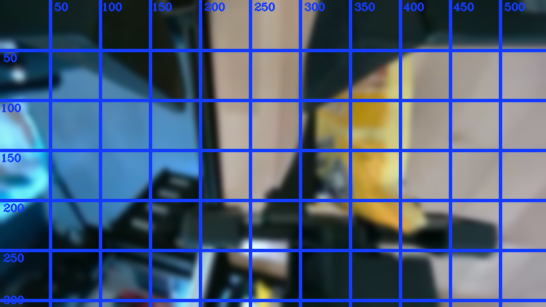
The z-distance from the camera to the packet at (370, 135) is 0.12m.
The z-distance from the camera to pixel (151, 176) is 1.70m.
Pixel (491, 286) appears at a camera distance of 0.35m.
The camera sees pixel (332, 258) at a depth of 0.12m.
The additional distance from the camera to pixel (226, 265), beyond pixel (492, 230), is 0.31m.
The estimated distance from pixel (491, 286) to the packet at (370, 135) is 0.38m.
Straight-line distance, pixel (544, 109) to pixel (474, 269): 0.22m.
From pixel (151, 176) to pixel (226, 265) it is 1.40m.
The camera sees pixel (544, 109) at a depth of 0.23m.
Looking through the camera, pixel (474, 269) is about 0.34m away.
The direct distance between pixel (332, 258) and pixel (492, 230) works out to 0.11m.
